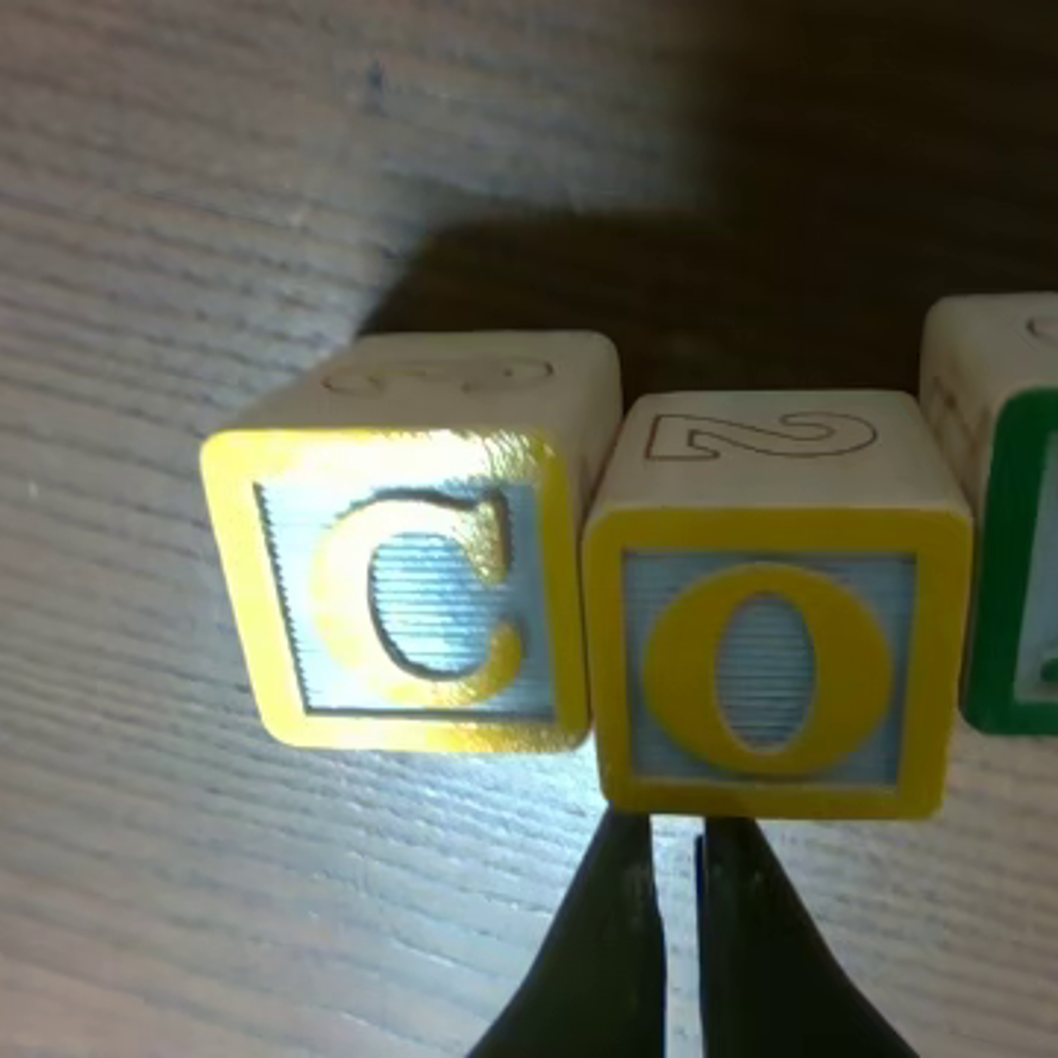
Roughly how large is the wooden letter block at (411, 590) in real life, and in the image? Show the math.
Physical size ≈ 3.9 cm
Endpoints: (411, 336), (411, 747)
Size in pixels = 747 - 336 = 411 px
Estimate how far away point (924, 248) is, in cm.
9.1
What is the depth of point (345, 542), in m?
0.08
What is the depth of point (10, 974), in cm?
14.9
